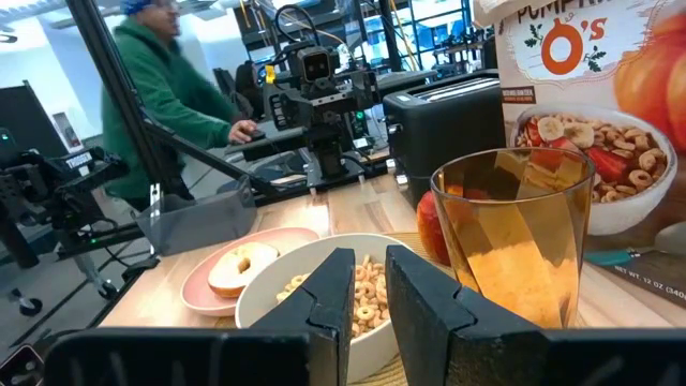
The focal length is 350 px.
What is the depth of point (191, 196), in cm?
80.7
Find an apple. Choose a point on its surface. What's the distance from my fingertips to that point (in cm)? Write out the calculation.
Where the fingertips would meet: pixel (373, 254), depth: about 10.9 cm
Apple: pixel (427, 213), depth: about 39.0 cm
Forward = object depth - fingertip depth = 39.0 - 10.9 = 28.1 cm
Right of the fingertips: about 8.7 cm
Down from the fingertips: about 0.3 cm
Straight-line distance = sqrt(forward^2 + right^2 + down^2) = sqrt(28.1^2 + 8.7^2 + 0.3^2) = 29.4 cm
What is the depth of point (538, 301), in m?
0.207
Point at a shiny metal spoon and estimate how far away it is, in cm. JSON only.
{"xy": [670, 239], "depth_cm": 26.6}
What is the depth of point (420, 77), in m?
1.195
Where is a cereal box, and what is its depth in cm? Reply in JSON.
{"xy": [592, 53], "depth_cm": 26.5}
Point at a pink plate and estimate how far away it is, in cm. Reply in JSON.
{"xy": [286, 239], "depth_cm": 55.0}
